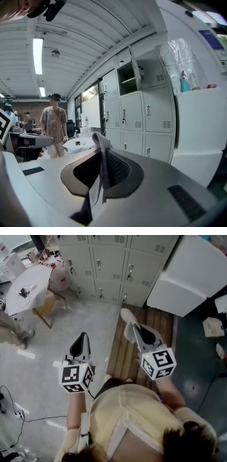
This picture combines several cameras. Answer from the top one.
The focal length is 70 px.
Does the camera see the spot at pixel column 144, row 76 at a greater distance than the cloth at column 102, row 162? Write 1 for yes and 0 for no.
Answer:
1
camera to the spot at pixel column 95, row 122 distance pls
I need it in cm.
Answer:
The spot at pixel column 95, row 122 appears at a camera distance of 258.2 cm.
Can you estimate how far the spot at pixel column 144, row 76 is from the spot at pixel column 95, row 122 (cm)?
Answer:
The spot at pixel column 95, row 122 and the spot at pixel column 144, row 76 sit about 229.7 cm from each other.
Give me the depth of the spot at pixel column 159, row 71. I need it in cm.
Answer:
In camera coordinates, the spot at pixel column 159, row 71 has a depth of 58.2 cm.
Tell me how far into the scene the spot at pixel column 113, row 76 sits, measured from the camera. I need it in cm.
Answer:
The range from the camera to the spot at pixel column 113, row 76 is 98.2 cm.
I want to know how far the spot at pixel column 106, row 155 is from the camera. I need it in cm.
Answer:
In this image, the depth of the spot at pixel column 106, row 155 is roughly 9.5 cm.
